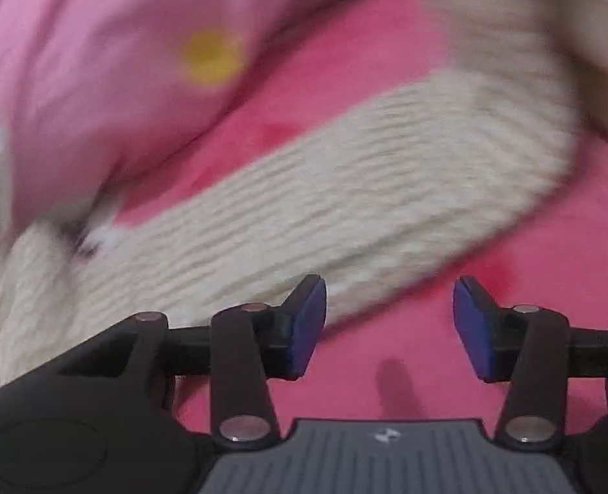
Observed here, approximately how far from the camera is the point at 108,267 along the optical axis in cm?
26.7

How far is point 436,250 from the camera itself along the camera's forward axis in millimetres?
184

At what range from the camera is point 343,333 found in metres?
0.191

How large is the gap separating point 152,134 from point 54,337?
0.177m

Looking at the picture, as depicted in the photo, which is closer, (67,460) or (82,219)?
(67,460)

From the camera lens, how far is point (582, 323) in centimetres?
14.2

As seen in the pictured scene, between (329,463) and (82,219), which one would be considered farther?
(82,219)

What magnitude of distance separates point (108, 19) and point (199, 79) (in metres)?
0.089

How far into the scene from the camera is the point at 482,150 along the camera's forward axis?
0.203 m

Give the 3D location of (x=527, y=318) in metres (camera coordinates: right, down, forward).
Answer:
(0.043, 0.015, 0.088)

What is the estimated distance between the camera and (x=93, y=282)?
26.3cm

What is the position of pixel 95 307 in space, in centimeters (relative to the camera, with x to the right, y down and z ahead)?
(-11.5, 3.5, 24.8)

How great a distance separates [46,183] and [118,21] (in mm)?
137

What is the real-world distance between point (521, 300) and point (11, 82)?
14.04 inches

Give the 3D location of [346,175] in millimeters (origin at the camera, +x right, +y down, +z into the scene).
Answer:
(21, -35, 235)

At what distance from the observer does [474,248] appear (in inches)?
7.21

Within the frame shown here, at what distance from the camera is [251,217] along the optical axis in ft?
0.799

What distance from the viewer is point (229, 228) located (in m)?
0.246

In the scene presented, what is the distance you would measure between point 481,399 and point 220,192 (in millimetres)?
180

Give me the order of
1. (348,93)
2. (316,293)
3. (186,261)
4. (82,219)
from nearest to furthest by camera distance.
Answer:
(316,293) → (186,261) → (348,93) → (82,219)

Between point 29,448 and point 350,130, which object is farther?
point 350,130

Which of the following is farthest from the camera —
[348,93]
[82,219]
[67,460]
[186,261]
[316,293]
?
[82,219]

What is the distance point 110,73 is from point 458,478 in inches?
13.68
